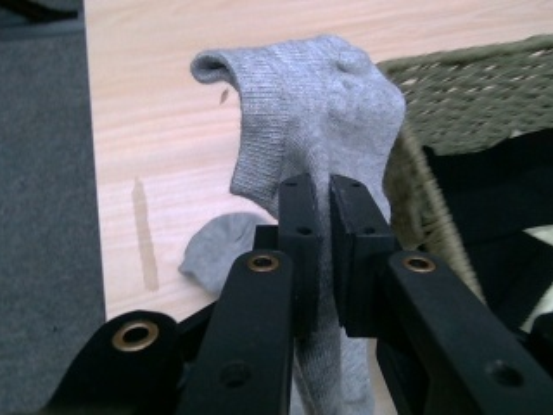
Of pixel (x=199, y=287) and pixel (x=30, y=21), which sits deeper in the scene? Pixel (x=30, y=21)
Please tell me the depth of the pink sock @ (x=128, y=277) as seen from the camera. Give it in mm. I can't see the pink sock here.
